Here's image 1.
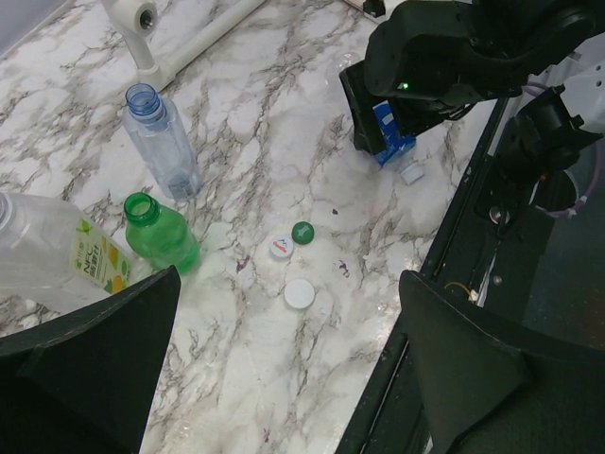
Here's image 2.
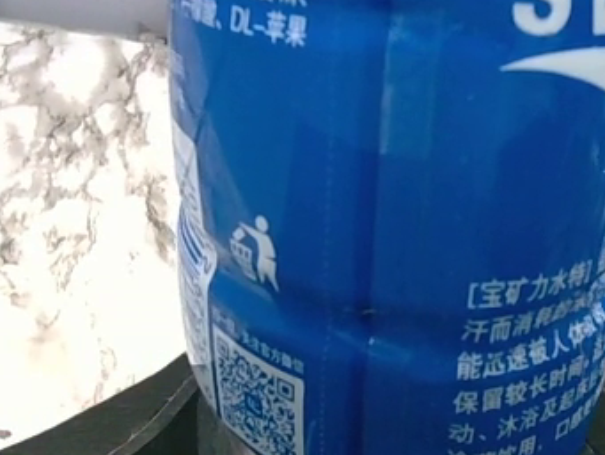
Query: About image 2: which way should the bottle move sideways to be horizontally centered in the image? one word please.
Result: left
